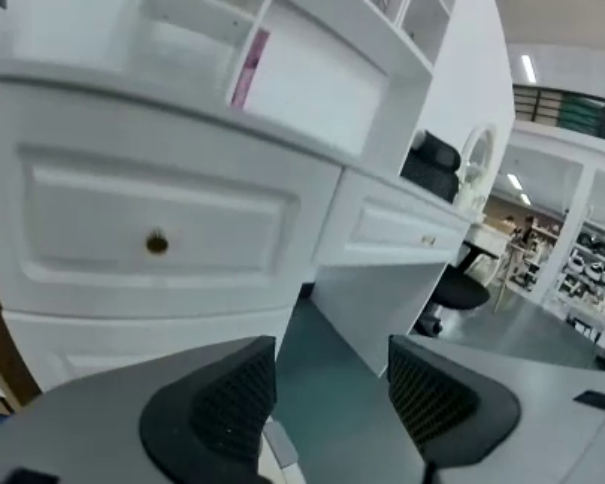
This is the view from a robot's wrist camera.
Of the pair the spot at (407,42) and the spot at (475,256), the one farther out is the spot at (475,256).
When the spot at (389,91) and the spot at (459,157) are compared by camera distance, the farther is the spot at (459,157).
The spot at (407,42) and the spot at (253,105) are 645 millimetres apart.
